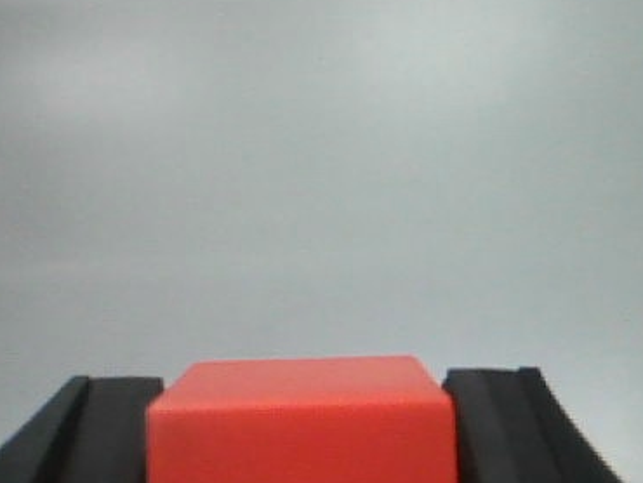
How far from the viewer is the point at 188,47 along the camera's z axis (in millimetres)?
1465

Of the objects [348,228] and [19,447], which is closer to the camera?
[19,447]

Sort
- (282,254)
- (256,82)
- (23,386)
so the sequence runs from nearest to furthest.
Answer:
(23,386) < (282,254) < (256,82)

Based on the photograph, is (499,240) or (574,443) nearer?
(574,443)

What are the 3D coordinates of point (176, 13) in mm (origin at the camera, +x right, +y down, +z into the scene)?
(-256, -403, 1505)

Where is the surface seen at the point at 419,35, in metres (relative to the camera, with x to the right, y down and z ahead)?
(0.170, -0.357, 1.490)

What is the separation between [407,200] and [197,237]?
325mm

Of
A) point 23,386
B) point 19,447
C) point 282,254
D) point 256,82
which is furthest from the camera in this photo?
point 256,82

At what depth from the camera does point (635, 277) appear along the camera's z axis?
1273 mm

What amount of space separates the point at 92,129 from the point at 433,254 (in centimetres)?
57.6

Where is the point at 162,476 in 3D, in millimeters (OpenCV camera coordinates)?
(-17, 25, 92)

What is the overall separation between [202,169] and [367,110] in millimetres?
289

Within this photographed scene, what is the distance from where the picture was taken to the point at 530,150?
1376mm

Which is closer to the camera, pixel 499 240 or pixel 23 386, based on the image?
pixel 23 386

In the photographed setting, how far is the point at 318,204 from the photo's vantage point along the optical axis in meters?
1.314

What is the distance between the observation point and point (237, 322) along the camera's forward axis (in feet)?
3.968

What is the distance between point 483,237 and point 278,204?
31.2cm

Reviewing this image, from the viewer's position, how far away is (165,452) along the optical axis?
0.092 meters

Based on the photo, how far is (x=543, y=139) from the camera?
1.387m

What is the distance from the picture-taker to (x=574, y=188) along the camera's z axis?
52.93 inches

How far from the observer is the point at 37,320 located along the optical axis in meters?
1.198

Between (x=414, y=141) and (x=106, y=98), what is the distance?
508 millimetres

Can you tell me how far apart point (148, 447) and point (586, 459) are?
0.152ft
